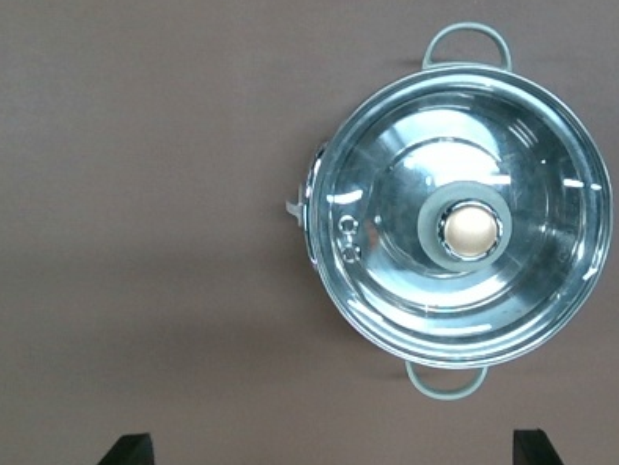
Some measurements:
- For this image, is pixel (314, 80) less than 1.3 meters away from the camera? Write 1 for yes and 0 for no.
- 1
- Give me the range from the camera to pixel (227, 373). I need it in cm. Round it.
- I'd say 65 centimeters.
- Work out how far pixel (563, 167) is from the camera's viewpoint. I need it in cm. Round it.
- I'd estimate 48 centimeters.
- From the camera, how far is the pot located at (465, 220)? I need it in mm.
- Around 416 millimeters.
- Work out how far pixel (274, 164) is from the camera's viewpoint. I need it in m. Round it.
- It's 0.61 meters away.
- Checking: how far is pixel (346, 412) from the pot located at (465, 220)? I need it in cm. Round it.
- About 30 centimeters apart.
